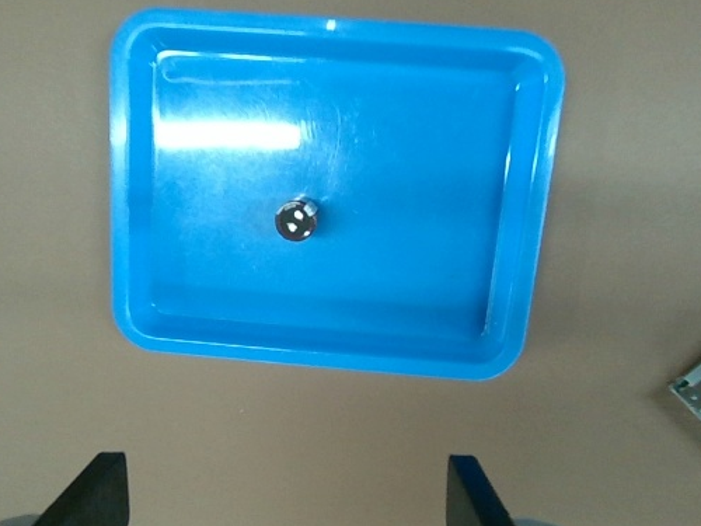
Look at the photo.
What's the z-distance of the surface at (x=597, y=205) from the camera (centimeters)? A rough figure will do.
45 centimeters.
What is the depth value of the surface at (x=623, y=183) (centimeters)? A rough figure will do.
45 centimeters.
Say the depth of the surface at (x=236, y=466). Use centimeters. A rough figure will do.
49 centimeters.
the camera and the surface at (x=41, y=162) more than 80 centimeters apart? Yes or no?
No.
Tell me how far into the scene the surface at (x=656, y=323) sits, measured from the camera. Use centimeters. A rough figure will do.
47 centimeters.
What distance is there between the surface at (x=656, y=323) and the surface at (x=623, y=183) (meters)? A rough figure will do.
0.12 meters.
